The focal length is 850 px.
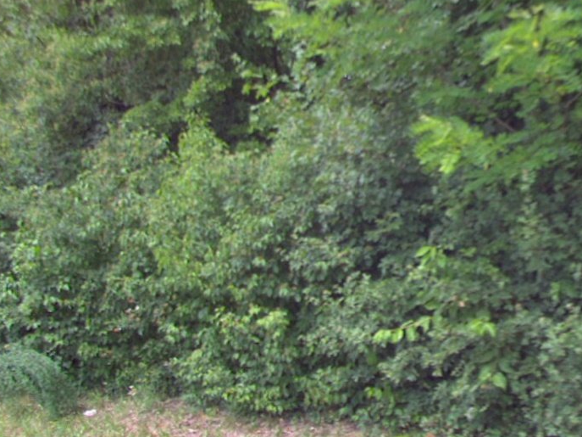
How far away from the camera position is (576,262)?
445 cm

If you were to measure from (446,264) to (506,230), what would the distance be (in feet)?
1.36

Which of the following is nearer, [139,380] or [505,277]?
[505,277]

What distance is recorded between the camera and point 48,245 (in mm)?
7957

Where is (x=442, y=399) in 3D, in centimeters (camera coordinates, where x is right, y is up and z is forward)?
(96, -111, 524)

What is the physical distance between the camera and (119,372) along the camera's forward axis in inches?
324

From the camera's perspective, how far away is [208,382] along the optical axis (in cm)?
681

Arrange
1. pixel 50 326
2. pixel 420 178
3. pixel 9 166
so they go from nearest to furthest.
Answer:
pixel 420 178 → pixel 50 326 → pixel 9 166

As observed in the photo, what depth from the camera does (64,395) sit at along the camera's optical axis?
818cm

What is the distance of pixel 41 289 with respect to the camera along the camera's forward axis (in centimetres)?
843

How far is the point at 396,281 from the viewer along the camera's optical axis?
532 cm

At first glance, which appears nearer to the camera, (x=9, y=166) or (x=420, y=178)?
(x=420, y=178)

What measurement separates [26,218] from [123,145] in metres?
1.08

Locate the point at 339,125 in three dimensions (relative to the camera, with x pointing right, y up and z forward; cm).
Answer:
(33, 59, 562)

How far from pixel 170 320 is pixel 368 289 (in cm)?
238

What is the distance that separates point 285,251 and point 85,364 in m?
3.43

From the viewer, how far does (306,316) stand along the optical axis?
20.9 ft

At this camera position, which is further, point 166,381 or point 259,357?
point 166,381

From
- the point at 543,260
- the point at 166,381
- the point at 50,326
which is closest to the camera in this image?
the point at 543,260

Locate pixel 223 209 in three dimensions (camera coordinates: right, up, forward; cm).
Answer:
(-49, 6, 643)

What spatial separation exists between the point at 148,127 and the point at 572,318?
5.19 metres

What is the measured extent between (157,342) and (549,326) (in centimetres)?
411

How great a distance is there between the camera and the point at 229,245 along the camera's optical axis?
20.4ft
